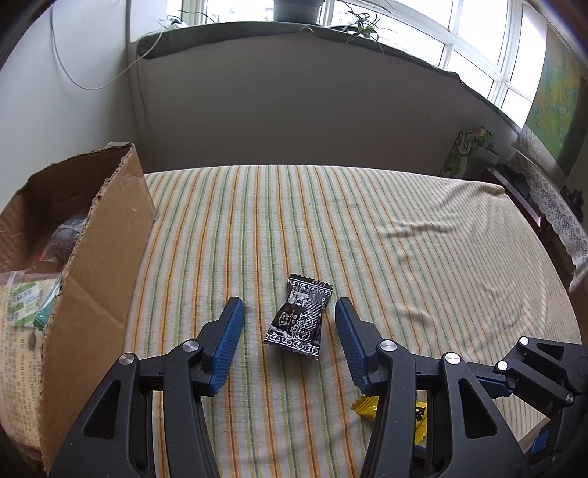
Q: What's the extra depth of the spot at pixel <160, 109> beyond the desk located at <368, 228>? [centimetres] No need to be exact. Spell it out.
A: Twenty-nine centimetres.
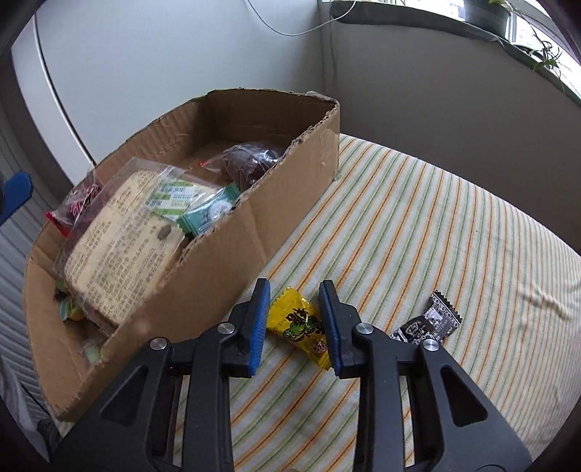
Q: What's the extra depth of the bag located at <251, 163> beyond the teal packet located at <209, 212>? [centimetres] No need to be exact. Spell it out.
A: Three centimetres.
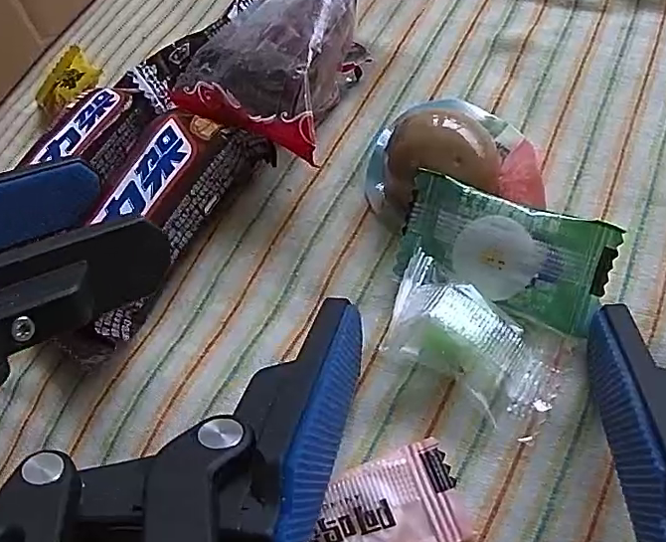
Q: What's the extra depth of the spot at pixel <190, 61> beyond the spot at pixel <589, 303>? [centimetres] No need to be exact. Spell it out.
A: Five centimetres.
